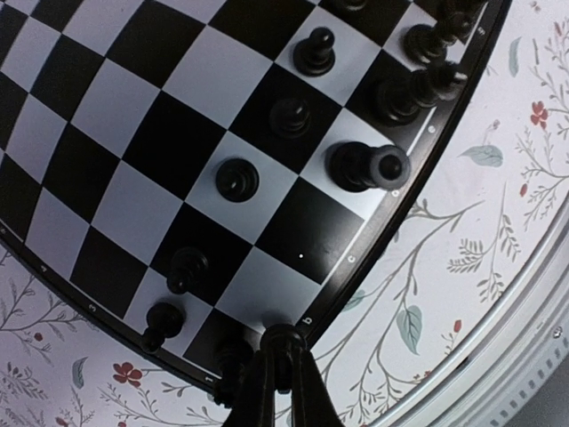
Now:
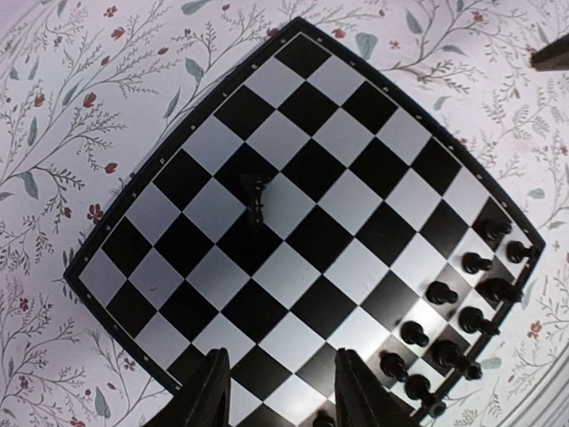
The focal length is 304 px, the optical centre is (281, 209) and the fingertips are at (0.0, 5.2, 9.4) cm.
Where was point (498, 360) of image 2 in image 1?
[496, 152]
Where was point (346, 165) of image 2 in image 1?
out of view
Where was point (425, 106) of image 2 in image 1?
out of view
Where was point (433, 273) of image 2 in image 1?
out of view
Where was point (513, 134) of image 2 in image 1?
out of view
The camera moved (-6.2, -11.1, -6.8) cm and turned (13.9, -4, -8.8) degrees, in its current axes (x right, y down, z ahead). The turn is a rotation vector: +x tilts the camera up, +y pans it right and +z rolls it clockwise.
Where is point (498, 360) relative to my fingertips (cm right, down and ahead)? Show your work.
Match in image 1: (496, 152)
Lens distortion: too large to triangulate
Depth ≈ 19.4 cm
Right of the camera ≈ 18.8 cm
Down from the camera ≈ 13.1 cm
From the fingertips = (right, down, depth) - fingertips = (18.8, 13.1, 19.4) - (0.0, 5.2, 9.4) = (18.8, 7.9, 10.0) cm
Would the fingertips close on that exact spot? no
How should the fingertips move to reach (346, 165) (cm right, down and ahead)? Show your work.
Match in image 1: out of view, so can't triangulate
Depth ≈ 19.6 cm
Right of the camera = (x - centre x) * depth / focal length = (346 - 281) * 19.6 / 304 = 4.2 cm
Down from the camera = (y - centre y) * depth / focal length = (165 - 209) * 19.6 / 304 = -2.8 cm
From the fingertips = (right, down, depth) - fingertips = (4.2, -2.8, 19.6) - (0.0, 5.2, 9.4) = (4.2, -8.0, 10.2) cm
Would the fingertips close on that exact spot? no
